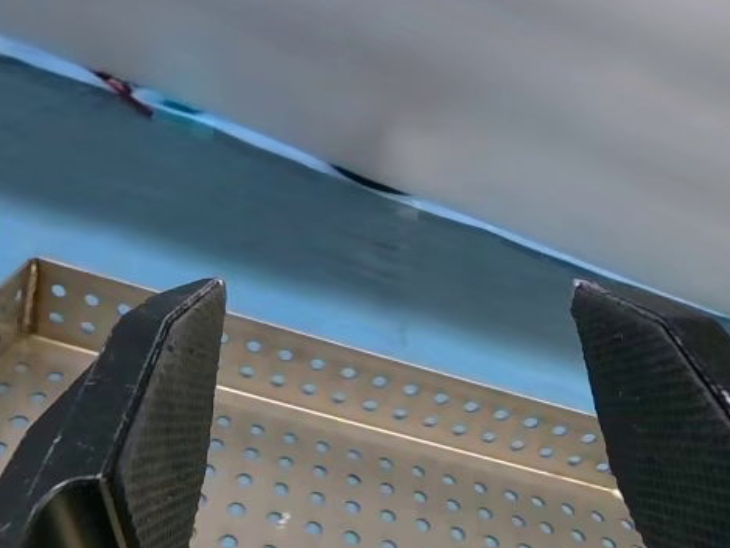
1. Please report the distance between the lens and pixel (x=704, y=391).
~7.1 cm
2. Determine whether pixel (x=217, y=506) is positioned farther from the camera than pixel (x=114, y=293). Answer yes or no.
no
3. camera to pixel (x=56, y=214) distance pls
~36.1 cm
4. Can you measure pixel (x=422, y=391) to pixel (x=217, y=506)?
~10.8 cm
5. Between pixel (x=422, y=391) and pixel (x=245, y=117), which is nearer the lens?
pixel (x=422, y=391)
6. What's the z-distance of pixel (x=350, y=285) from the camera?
~41.2 cm
